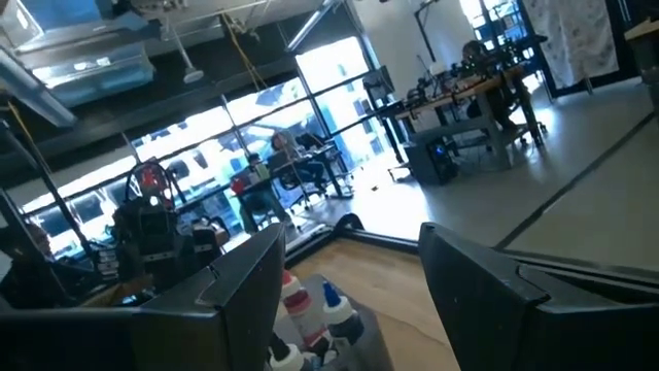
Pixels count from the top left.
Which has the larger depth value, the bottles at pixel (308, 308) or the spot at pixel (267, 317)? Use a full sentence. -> Between the bottles at pixel (308, 308) and the spot at pixel (267, 317), the object deeper in the scene is the bottles at pixel (308, 308).
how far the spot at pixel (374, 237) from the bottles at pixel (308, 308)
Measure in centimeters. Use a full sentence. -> A string stretched from the spot at pixel (374, 237) to the bottles at pixel (308, 308) would measure 28.8 centimeters.
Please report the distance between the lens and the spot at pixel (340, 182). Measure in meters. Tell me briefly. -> The depth of the spot at pixel (340, 182) is 4.915 meters.
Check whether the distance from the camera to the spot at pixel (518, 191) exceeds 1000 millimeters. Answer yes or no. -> Yes
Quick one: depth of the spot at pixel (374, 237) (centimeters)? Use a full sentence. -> The spot at pixel (374, 237) lies at roughly 69.7 centimeters from the camera.
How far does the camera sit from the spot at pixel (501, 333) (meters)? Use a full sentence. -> From where the picture was taken, the spot at pixel (501, 333) is about 0.068 meters away.
